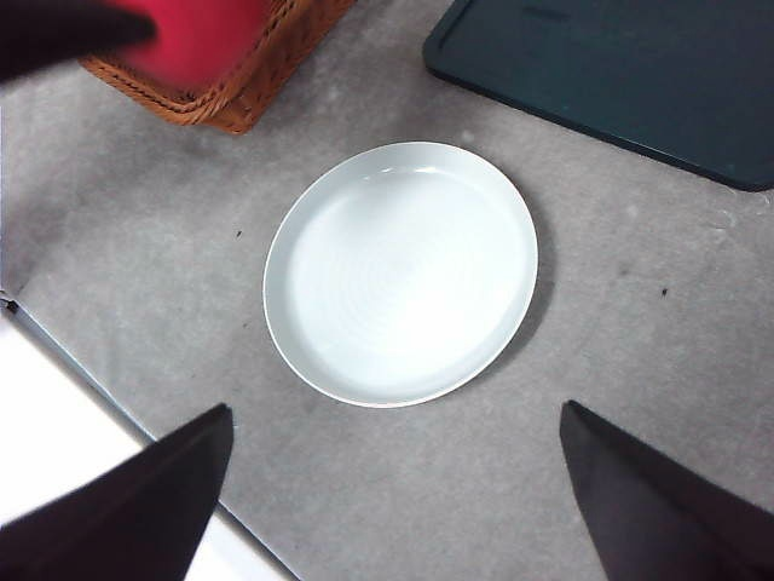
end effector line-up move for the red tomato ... Left by 8.4 cm, then up by 8.8 cm
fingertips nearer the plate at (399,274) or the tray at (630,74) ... The plate
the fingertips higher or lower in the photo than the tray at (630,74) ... Lower
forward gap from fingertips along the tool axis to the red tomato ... 15.9 cm
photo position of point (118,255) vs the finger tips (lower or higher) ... Higher
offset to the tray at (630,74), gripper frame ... Right by 15.7 cm, then up by 7.3 cm, then forward by 29.2 cm
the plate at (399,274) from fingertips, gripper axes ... Right by 0.2 cm, then down by 5.2 cm, then forward by 24.2 cm
